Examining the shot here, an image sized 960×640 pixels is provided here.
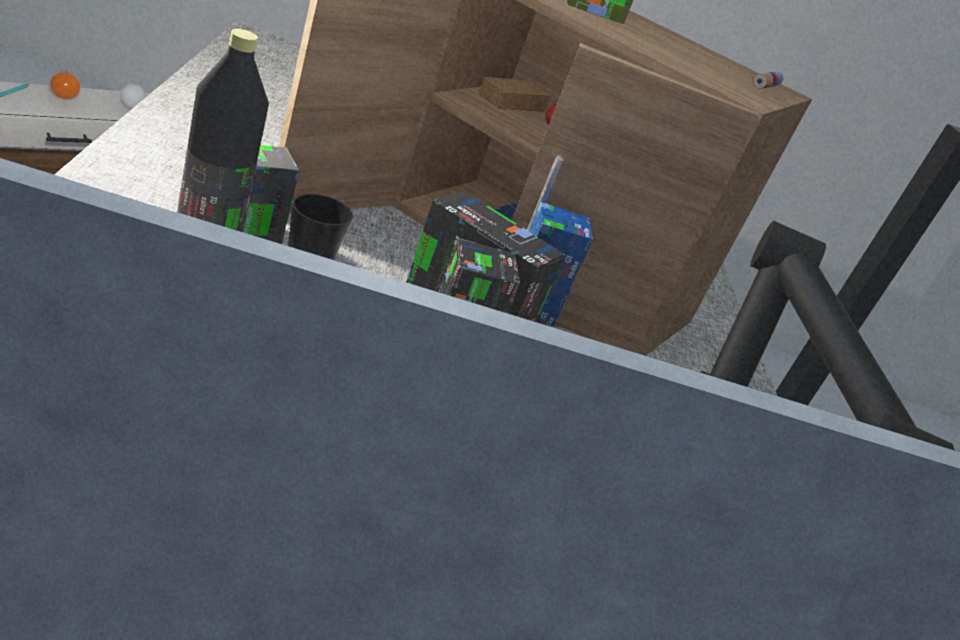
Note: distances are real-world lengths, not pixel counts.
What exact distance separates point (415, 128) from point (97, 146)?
1.614 feet

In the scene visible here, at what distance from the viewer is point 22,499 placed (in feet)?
2.034

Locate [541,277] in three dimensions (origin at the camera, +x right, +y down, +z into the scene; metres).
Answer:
(0.074, -0.051, 1.053)

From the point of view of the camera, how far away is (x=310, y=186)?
135.5 centimetres

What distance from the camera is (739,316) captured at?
1.103m

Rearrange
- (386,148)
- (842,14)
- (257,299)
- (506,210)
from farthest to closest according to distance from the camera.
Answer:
1. (842,14)
2. (506,210)
3. (386,148)
4. (257,299)

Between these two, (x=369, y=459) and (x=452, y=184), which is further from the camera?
(x=452, y=184)

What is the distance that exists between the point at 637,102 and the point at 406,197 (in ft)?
1.674

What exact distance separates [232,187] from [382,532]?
0.631m

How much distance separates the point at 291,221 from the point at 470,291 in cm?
33.4

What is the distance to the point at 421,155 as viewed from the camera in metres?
1.470

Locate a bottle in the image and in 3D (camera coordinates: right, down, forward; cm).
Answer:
(225, 137), at (-31.0, -22.2, 106.5)

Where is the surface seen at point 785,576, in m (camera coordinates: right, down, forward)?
(0.219, 0.184, 0.628)

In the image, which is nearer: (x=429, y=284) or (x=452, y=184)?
(x=429, y=284)

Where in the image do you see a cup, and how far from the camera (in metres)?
(315, 231), 1.155 metres

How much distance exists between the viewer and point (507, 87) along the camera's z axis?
143.9 centimetres

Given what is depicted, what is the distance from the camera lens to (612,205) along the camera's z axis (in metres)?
1.195

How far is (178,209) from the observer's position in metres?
1.141

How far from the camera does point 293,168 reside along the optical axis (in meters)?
1.209
